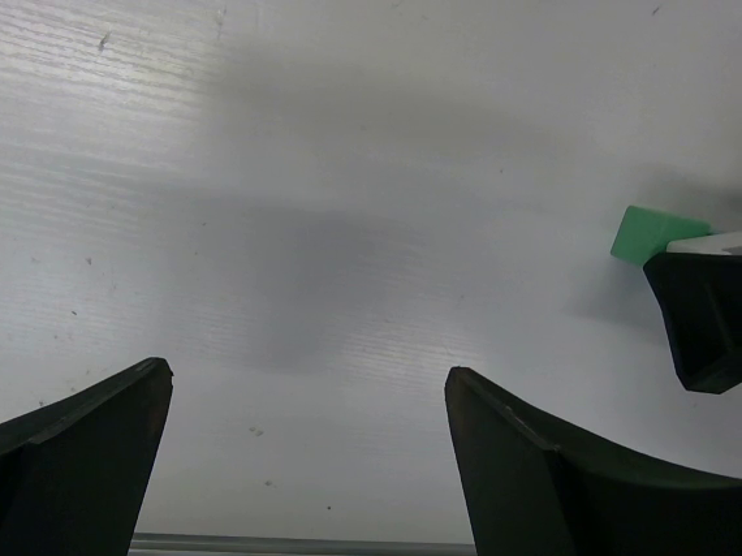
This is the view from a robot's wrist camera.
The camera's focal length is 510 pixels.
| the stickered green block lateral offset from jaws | right by 0.179 metres |
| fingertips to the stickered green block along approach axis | 0.130 metres |
